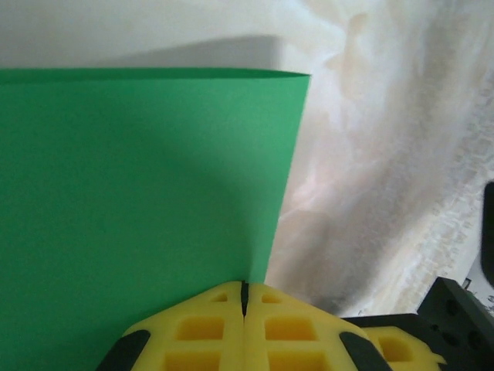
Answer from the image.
hand-frame displacement to the green sheet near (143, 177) (centimeters) ... left by 2, up by 5 and back by 2
